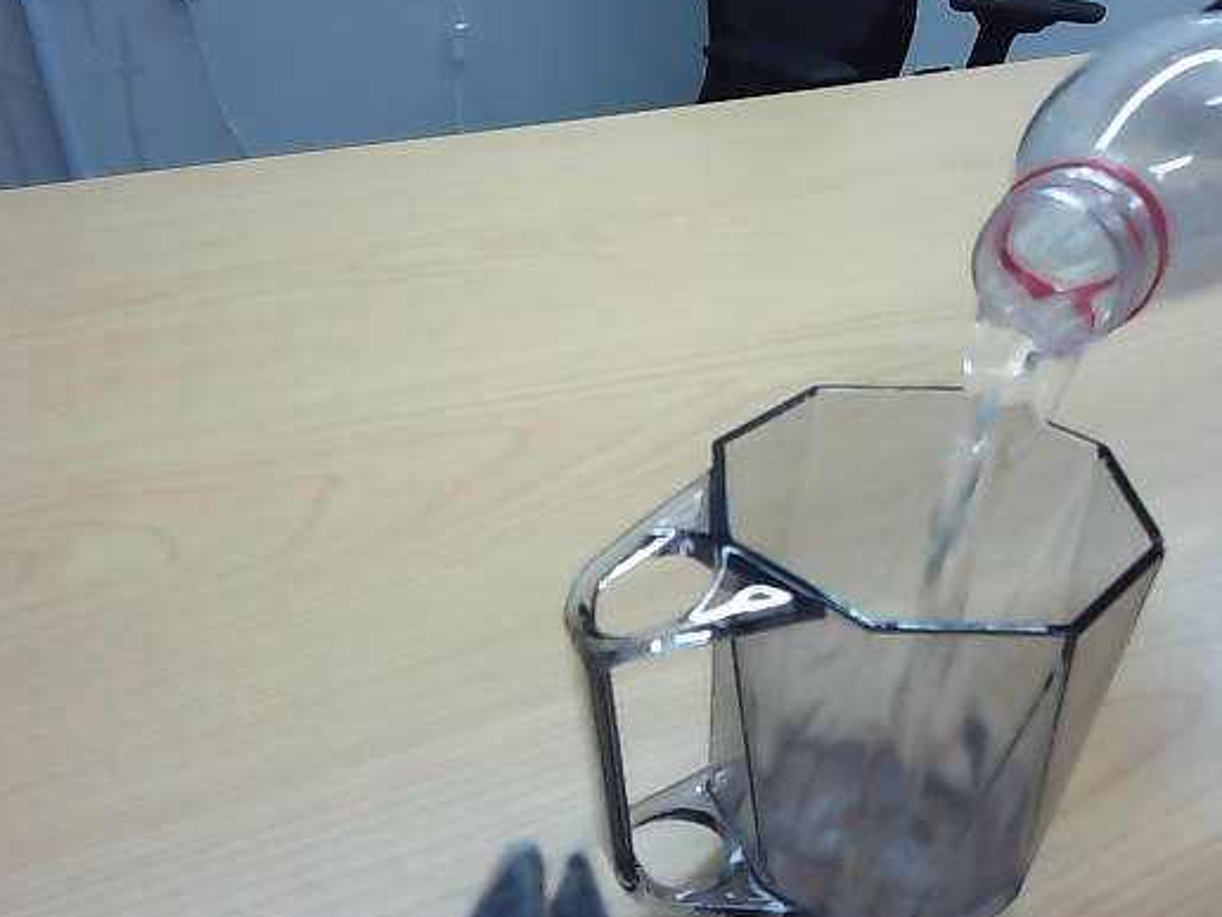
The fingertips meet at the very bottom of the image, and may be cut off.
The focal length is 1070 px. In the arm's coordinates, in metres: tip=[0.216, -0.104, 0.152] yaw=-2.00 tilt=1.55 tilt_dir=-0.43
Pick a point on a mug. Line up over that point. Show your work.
Mug: at (920, 674)
Spot straight below the gripper: below the image
Gap right in the image: about 0.050 m
Gap up in the image: about 0.069 m
Image right, in the arm's axes = (cos(yaw), sin(yaw)) = (cos(-2.00), sin(-2.00)) = (-0.416, -0.909)
Image up, in the arm's axes = (-sin(yaw), cos(yaw)) = (0.909, -0.416)
Move = gap right * image right + gap up * image up = 0.050 * (-0.416, -0.909) + 0.069 * (0.909, -0.416) = (0.042, -0.074) m
Goal = tip + move = (0.216, -0.104) + (0.042, -0.074) = (0.258, -0.178) m
Distance to move = sqrt(0.042^2 + (-0.074)^2) = 0.085 m
Already lined up (within 0.02 m)? 0.085 >= 0.02, so no
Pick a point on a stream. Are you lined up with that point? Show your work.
Stream: at (967, 484)
Spot straight below the gripper: below the image
Gap right in the image: about 0.074 m
Gap up in the image: about 0.132 m
Image right, in the arm's axes = (cos(yaw), sin(yaw)) = (cos(-2.00), sin(-2.00)) = (-0.416, -0.909)
Image up, in the arm's axes = (-sin(yaw), cos(yaw)) = (0.909, -0.416)
Move = gap right * image right + gap up * image up = 0.074 * (-0.416, -0.909) + 0.132 * (0.909, -0.416) = (0.089, -0.122) m
Goal = tip + move = (0.216, -0.104) + (0.089, -0.122) = (0.305, -0.226) m
Distance to move = sqrt(0.089^2 + (-0.122)^2) = 0.151 m
Lined up (within 0.02 m)? 0.151 >= 0.02, so no
